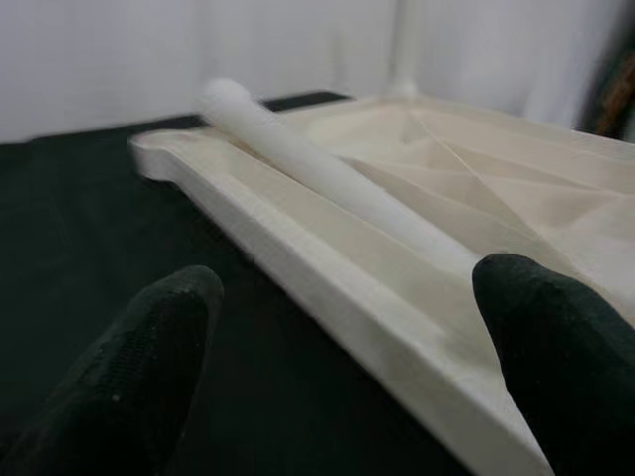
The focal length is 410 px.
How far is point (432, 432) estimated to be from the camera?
18.1 centimetres

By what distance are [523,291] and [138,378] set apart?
7.2 cm

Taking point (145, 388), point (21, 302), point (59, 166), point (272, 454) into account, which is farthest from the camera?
point (59, 166)

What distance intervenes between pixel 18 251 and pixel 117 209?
0.256 feet

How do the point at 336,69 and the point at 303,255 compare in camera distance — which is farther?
the point at 336,69

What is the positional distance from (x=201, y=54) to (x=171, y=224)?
34.3cm

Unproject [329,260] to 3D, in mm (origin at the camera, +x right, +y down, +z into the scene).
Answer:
(4, 11, 208)

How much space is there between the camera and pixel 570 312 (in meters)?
0.070

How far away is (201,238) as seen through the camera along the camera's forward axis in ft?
1.011

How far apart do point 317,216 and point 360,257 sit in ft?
0.155

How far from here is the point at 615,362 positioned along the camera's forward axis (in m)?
0.060

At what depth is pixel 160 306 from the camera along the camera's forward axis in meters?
0.075

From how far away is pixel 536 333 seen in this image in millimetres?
75

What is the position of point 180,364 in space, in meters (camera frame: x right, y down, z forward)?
(-0.026, 0.023, 0.074)

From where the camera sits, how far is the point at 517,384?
0.081 meters

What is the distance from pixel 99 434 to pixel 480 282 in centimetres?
8.2

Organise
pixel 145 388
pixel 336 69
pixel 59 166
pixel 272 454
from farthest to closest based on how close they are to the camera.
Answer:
pixel 336 69 → pixel 59 166 → pixel 272 454 → pixel 145 388

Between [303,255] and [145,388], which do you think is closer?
[145,388]

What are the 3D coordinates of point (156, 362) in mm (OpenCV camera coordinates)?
(-27, 20, 66)

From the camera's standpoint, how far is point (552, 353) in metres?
0.071

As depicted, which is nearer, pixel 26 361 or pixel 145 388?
pixel 145 388

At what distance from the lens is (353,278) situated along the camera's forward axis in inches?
7.74

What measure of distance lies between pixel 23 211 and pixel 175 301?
33.0 cm
